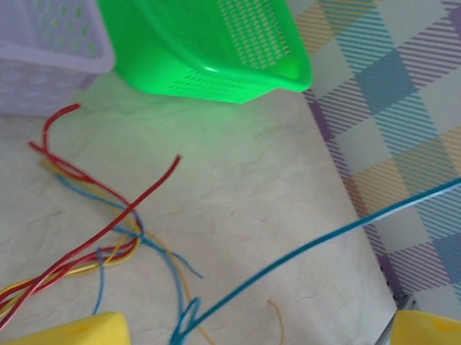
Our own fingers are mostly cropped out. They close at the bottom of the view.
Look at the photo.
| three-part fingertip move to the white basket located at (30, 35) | Left 18.3 cm; up 7.8 cm; forward 23.2 cm. |
